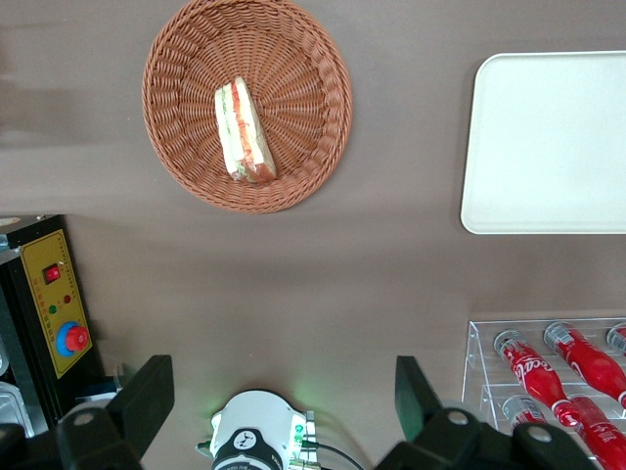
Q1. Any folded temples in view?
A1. Nope

Q2. Point to the sandwich, then give the depth in cm.
A2. column 244, row 132, 49.4 cm

Q3. Does this frame include the basket?
A3. Yep

